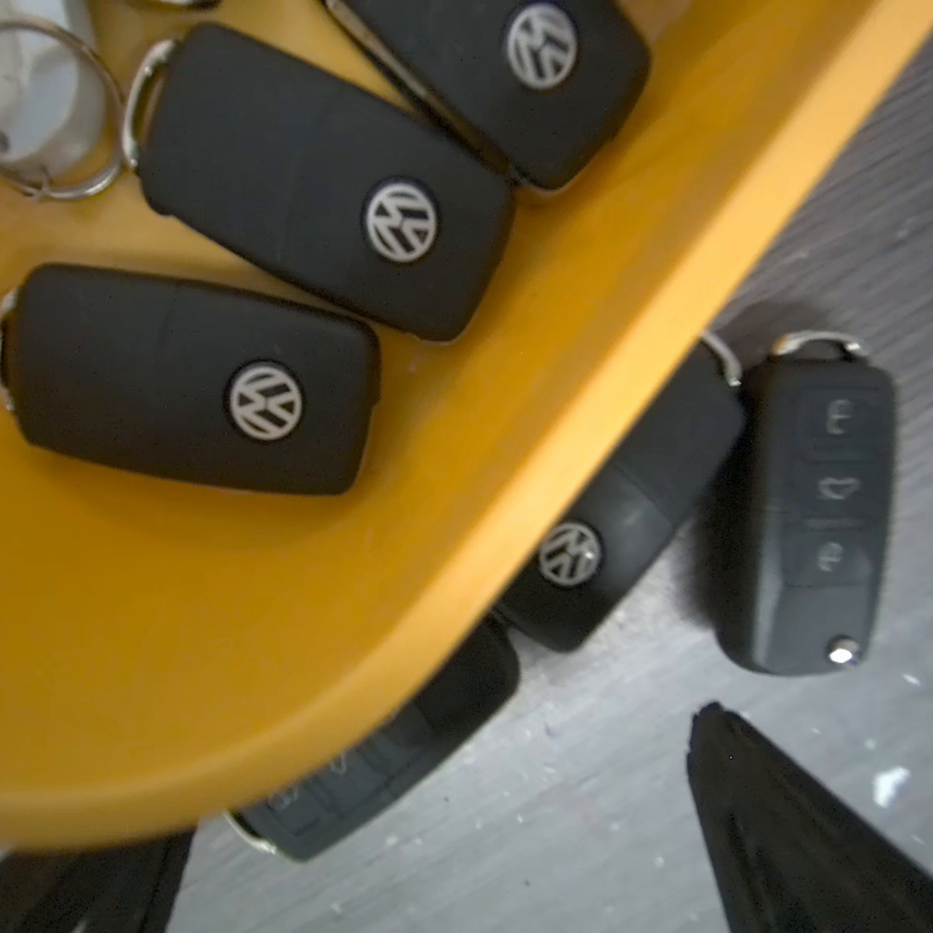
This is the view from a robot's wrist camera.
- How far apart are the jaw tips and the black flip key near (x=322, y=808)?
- The fingertips are 3.2 centimetres from the black flip key near (x=322, y=808).
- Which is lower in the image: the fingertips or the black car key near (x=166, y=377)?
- In the image, the fingertips appear lower than the black car key near (x=166, y=377).
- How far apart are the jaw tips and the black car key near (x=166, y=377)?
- The fingertips are 7.8 centimetres from the black car key near (x=166, y=377).
